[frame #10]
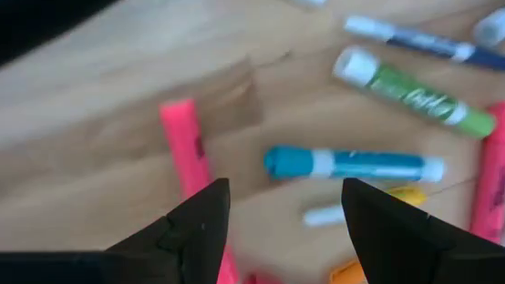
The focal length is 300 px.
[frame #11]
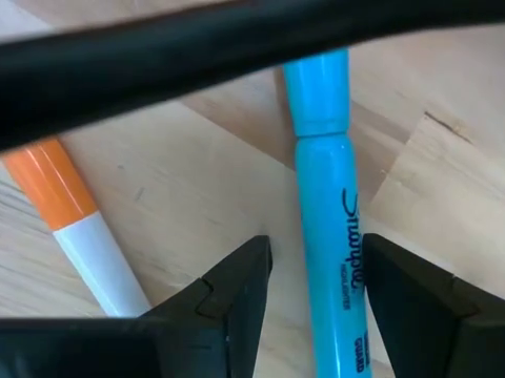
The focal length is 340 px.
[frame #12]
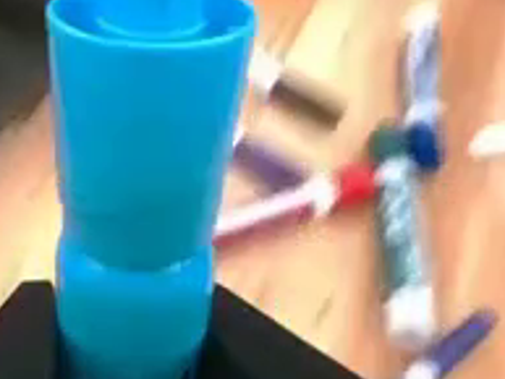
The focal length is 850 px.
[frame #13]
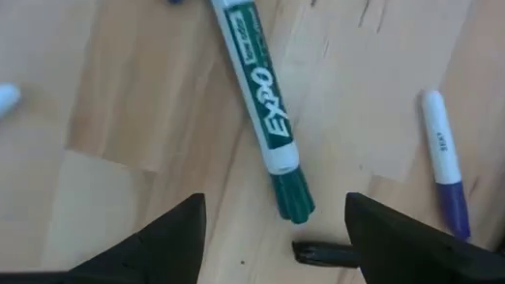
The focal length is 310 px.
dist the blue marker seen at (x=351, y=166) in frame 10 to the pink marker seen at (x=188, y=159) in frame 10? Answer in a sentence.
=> The distance is about 10.0 cm.
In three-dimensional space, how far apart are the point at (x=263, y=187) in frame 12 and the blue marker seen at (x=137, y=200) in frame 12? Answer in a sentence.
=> They're about 33.6 cm apart.
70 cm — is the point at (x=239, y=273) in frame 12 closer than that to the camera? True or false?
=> True.
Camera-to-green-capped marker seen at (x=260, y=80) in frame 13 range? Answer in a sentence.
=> It's roughly 13.7 cm from the lens.
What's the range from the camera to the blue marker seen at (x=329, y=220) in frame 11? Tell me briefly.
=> Roughly 9.1 cm from the viewpoint.
